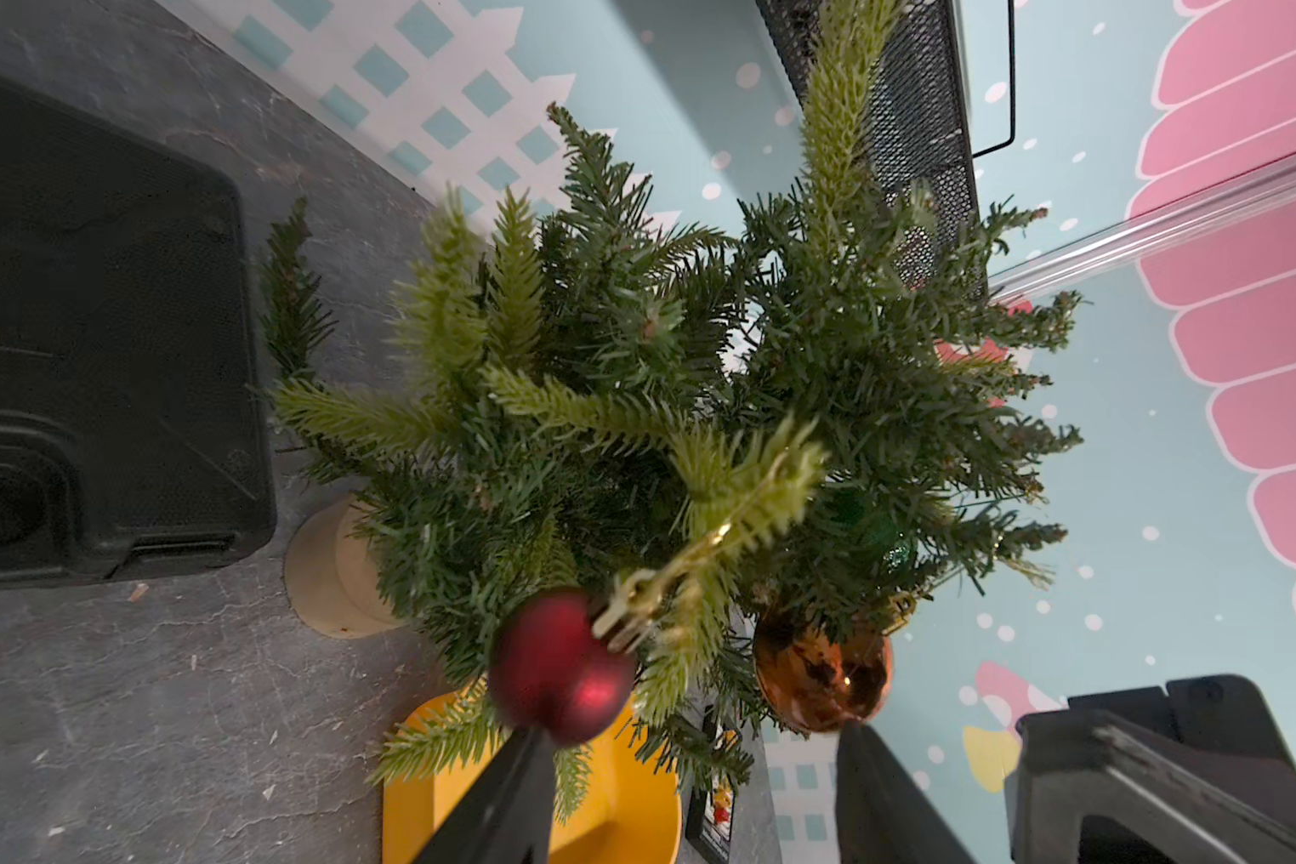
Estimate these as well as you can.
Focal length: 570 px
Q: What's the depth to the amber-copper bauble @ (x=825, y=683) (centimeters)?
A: approx. 18.1cm
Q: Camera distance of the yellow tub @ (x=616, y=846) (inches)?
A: approx. 18.6in
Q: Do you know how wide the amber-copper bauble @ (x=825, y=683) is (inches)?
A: approx. 1.7in
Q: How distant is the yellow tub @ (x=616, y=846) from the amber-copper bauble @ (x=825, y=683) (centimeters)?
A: approx. 38.4cm
